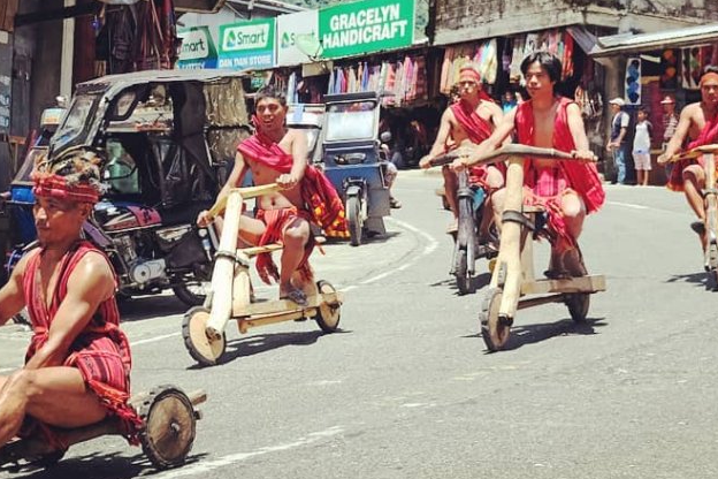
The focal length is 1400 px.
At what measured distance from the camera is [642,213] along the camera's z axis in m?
20.4

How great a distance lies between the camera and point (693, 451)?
561 centimetres

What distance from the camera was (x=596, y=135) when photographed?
112ft

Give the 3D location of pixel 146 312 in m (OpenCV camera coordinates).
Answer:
(-1.91, 0.66, 12.66)

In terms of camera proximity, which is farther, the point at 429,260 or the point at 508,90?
the point at 508,90

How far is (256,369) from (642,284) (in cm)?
468

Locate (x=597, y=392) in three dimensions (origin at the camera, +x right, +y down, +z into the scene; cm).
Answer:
(119, 76, 704)

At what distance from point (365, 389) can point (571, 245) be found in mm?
2436

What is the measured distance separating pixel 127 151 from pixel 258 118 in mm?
3378

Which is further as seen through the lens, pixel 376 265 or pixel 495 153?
pixel 376 265

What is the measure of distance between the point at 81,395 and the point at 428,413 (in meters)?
1.89

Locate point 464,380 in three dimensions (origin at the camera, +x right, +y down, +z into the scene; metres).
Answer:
(0.57, 0.76, 7.60)

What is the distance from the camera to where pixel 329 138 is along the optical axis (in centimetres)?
1969

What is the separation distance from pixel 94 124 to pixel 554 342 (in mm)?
4987

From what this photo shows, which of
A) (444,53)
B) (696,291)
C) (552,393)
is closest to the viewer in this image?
(552,393)

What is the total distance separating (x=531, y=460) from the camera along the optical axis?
18.2 feet

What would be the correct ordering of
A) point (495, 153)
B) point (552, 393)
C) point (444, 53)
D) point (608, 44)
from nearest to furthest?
point (552, 393) < point (495, 153) < point (608, 44) < point (444, 53)

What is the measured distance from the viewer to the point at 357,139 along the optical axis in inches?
766

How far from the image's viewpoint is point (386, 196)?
62.9ft

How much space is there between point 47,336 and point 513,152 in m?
4.09

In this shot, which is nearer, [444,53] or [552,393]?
[552,393]

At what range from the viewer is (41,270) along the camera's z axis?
219 inches

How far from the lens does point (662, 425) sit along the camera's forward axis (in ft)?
20.2
